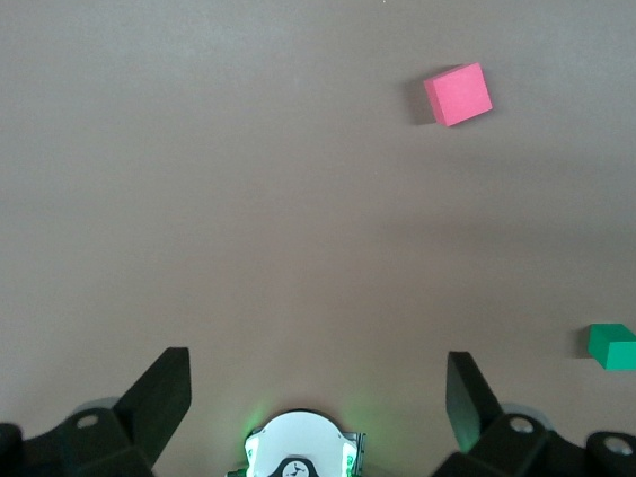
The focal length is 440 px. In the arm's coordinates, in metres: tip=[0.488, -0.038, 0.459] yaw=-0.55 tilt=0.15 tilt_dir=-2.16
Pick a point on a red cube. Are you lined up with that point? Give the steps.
Red cube: pixel (456, 94)
Going straight down, the gripper lands at: (340, 176)
Gap right in the picture ≈ 0.144 m
Gap up in the picture ≈ 0.108 m
Picture right, in the arm's axes = (cos(yaw), sin(yaw)) = (cos(-0.55), sin(-0.55)) = (0.853, -0.523)
Picture up, in the arm's axes = (-sin(yaw), cos(yaw)) = (0.523, 0.853)
Move = gap right × picture right + gap up × picture up = 0.144 × (0.853, -0.523) + 0.108 × (0.523, 0.853) = (0.179, 0.017) m
Goal = tip + move = (0.488, -0.038) + (0.179, 0.017) = (0.667, -0.021) m
Length of the move = √(0.179² + 0.017²) = 0.180 m
Lined up (within 0.02 m)? 0.180 ≥ 0.02, so no
